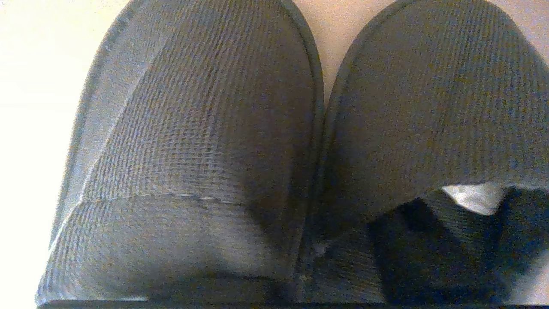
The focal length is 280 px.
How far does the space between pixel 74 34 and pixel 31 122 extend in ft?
0.15

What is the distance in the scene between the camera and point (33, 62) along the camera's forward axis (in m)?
0.13

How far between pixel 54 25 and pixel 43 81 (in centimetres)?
2.9

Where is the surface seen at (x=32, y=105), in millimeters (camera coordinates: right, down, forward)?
(-110, -23, 123)

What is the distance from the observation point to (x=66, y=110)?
12.4 centimetres

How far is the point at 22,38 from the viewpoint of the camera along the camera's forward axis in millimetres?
128

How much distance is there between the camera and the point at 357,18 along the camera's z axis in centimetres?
14.5

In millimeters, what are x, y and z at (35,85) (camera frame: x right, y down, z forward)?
(-110, -32, 125)

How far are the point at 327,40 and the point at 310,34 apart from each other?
0.034 feet

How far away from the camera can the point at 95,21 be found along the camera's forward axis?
132mm

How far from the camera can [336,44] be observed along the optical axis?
141mm

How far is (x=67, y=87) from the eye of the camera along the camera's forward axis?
0.13 meters

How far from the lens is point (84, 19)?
0.433 feet

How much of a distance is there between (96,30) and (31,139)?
0.192ft

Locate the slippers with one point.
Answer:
[300, 149]
